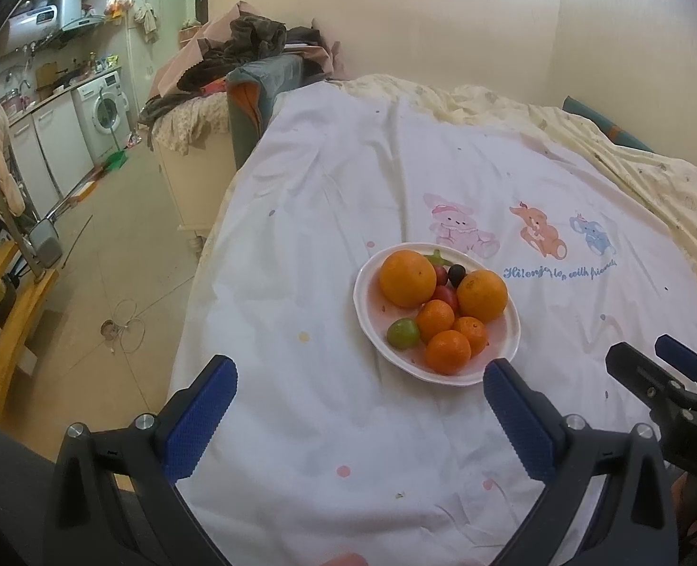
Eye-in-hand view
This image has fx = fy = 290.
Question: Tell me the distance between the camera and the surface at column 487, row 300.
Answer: 291 mm

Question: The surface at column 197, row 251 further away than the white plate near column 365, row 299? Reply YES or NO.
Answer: YES

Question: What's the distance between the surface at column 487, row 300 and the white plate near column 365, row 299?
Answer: 133 mm

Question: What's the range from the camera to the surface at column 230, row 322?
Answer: 272 mm

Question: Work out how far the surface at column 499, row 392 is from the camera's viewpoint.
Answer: 88 mm

